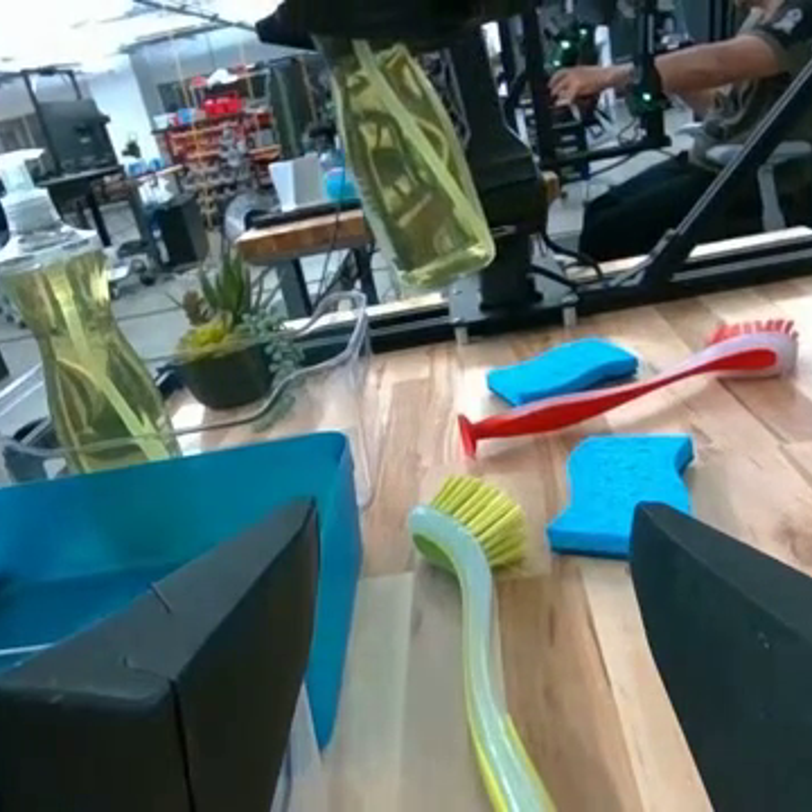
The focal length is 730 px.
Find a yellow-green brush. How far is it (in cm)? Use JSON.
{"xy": [470, 533], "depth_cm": 38.4}
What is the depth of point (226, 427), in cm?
64.7
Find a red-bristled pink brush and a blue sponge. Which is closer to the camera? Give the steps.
Red-bristled pink brush: at (749, 350), depth ≈ 53.9 cm
Blue sponge: at (625, 470), depth ≈ 43.7 cm
Compare the depths: 43.7 < 53.9
Answer: blue sponge
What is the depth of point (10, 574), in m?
0.475
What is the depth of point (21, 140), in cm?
439.5
